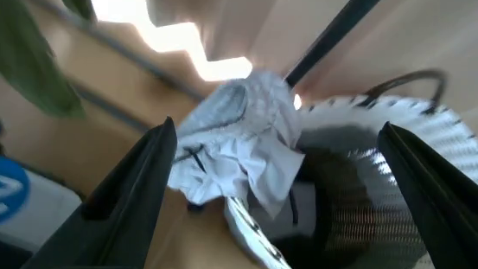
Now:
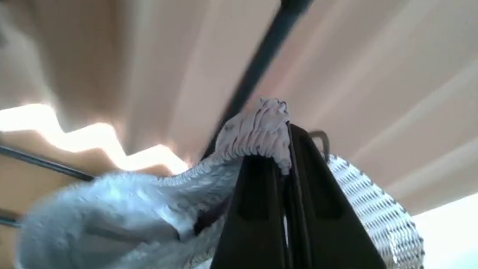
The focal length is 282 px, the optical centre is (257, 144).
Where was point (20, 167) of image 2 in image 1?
[113, 48]
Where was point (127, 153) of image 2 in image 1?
[209, 58]
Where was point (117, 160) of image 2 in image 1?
[200, 61]
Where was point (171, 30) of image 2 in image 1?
out of view
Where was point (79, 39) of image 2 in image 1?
out of view
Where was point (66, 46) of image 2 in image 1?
out of view
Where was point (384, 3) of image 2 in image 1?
out of view
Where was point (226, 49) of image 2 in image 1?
out of view
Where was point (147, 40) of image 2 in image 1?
out of view
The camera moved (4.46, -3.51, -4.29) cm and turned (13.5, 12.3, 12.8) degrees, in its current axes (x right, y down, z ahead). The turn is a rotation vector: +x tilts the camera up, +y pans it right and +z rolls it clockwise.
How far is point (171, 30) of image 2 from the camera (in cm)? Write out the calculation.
Same point in image 1: out of view, so can't triangulate
Depth ≈ 51.0 cm
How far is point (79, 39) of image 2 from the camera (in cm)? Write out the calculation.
Same point in image 1: out of view, so can't triangulate
Depth ≈ 52.4 cm
